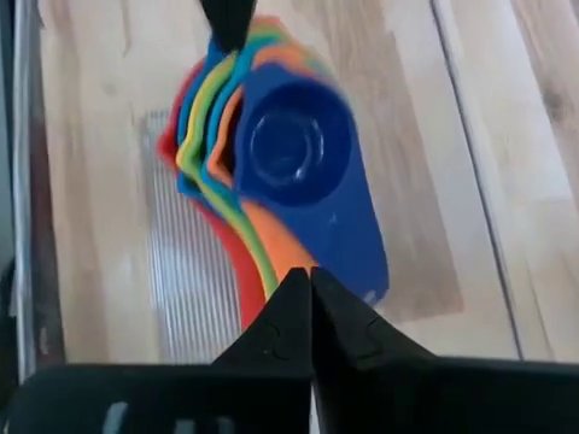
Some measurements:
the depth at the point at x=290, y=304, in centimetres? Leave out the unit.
8.1
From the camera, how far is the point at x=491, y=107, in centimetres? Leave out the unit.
26.5
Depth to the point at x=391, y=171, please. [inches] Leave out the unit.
9.8
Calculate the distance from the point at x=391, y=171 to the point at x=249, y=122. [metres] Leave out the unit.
0.125
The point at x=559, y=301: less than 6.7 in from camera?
Nope.
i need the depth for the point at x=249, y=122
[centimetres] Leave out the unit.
15.1
